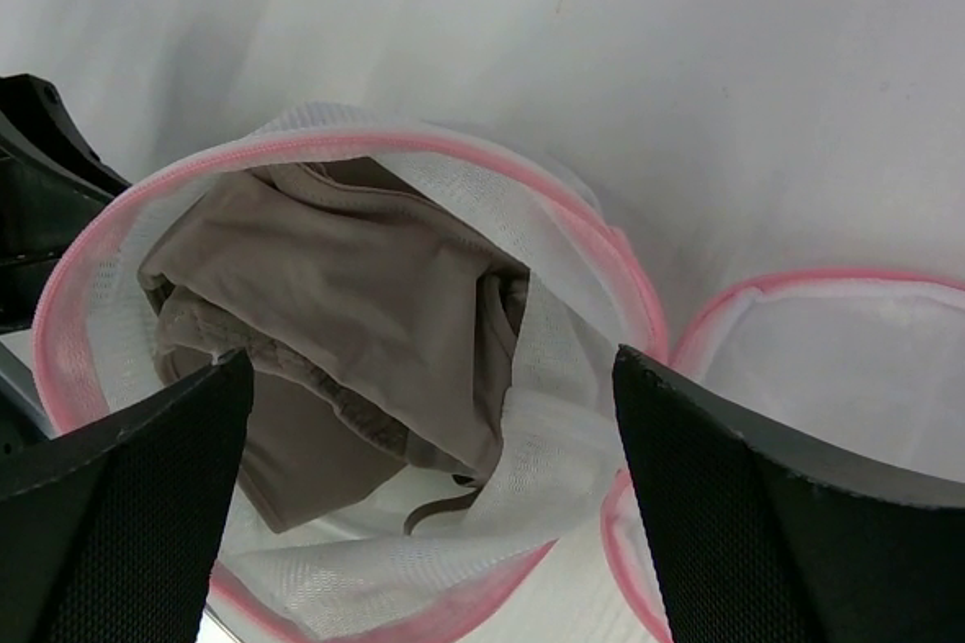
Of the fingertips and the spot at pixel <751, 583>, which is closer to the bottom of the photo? the spot at pixel <751, 583>
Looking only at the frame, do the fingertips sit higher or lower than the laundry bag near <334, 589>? higher
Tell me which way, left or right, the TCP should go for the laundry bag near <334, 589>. left
